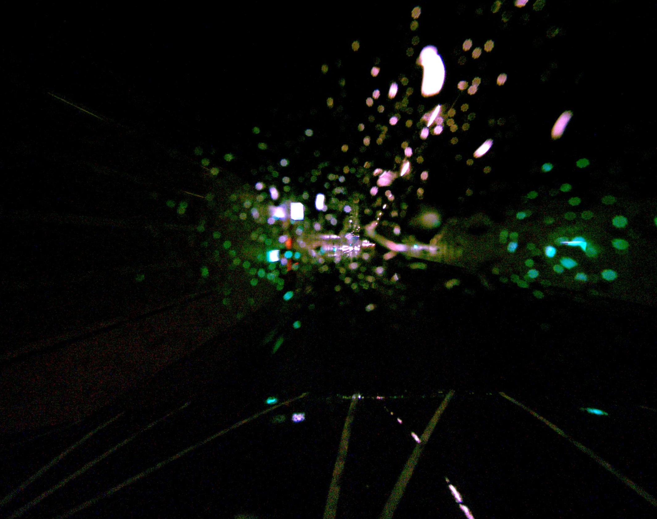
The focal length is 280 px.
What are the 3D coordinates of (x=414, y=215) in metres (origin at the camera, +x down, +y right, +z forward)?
(-5.21, 10.35, 32.70)

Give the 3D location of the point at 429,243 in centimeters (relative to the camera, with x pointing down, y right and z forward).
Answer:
(-148, 934, 2521)

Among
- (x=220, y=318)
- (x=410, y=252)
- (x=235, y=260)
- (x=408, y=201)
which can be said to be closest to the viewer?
(x=220, y=318)

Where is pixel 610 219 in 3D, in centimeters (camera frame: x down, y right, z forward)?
(-97, 694, 624)

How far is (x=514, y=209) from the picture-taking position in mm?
10622

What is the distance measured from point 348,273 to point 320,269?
2876 millimetres

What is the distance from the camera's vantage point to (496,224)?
1217 cm

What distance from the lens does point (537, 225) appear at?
9178mm

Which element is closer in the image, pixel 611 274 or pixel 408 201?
pixel 611 274

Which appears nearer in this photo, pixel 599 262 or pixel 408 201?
pixel 599 262

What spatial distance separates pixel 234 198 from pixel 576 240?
30.0 feet

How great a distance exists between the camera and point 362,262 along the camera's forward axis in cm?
2660

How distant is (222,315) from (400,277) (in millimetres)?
9910

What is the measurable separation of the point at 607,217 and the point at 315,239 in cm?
1306

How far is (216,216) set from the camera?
17.0 feet

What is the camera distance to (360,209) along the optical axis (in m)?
26.3

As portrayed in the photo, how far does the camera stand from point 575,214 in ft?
24.3

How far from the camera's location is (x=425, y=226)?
26.7 metres

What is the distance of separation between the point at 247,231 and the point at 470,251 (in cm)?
1332

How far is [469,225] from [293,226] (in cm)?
1040

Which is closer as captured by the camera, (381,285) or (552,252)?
(552,252)

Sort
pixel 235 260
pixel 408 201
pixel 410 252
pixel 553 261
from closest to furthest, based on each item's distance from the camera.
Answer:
pixel 235 260, pixel 553 261, pixel 408 201, pixel 410 252

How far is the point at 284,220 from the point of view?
987cm
